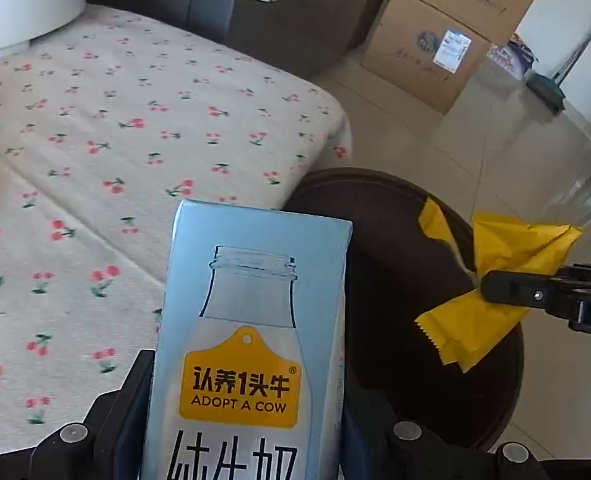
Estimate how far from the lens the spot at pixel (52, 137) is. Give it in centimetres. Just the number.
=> 21.9
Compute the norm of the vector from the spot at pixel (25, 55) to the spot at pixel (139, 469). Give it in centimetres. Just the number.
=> 38.7
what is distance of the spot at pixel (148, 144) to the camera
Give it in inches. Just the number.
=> 9.4
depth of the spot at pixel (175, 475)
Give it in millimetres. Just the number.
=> 69
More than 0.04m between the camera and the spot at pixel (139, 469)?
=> yes
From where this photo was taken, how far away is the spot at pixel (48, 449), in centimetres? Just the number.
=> 5.8
